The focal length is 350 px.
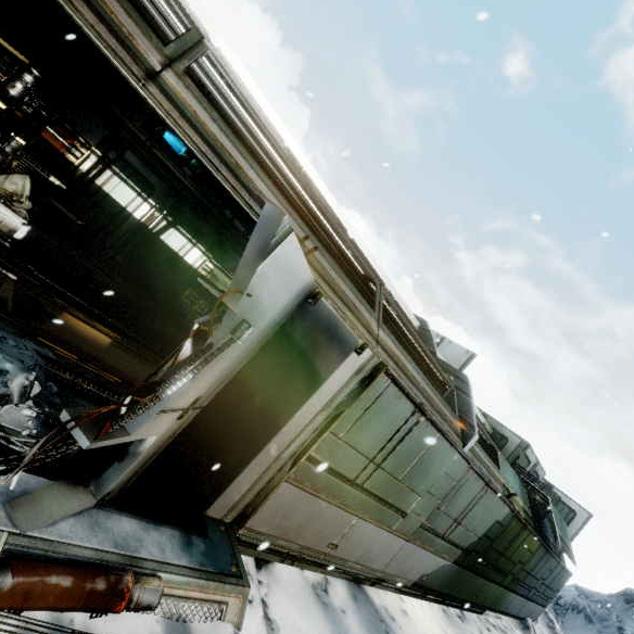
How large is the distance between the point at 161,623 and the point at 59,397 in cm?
236

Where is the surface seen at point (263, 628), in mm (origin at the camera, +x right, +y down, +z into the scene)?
(-579, 3371, 3837)

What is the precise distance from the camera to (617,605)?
26.5 m

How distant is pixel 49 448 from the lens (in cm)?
226

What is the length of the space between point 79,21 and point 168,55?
2.43 feet

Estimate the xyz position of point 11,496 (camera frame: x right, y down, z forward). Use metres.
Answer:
(-2.18, 1.28, 2.52)

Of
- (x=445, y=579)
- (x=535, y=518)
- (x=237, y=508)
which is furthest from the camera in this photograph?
(x=535, y=518)

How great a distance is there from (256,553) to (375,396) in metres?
2.48

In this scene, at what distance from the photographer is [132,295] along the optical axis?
881 centimetres

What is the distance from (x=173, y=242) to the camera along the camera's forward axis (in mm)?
10451

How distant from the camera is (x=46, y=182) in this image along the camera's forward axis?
8557mm

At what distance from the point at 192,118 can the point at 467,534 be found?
355 inches

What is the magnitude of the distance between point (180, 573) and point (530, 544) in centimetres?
1113

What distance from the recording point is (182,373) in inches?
107

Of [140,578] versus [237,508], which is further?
[237,508]

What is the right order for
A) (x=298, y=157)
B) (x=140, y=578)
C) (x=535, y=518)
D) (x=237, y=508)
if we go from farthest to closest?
1. (x=535, y=518)
2. (x=298, y=157)
3. (x=237, y=508)
4. (x=140, y=578)

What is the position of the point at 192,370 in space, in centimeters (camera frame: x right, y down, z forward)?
(-86, 37, 244)

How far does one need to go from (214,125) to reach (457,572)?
398 inches

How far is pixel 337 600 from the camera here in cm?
516

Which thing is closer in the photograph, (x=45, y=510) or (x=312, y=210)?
(x=45, y=510)

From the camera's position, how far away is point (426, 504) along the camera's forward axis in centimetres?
614

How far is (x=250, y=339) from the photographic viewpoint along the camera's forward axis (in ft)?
9.88

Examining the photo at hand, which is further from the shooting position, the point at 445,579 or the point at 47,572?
the point at 445,579
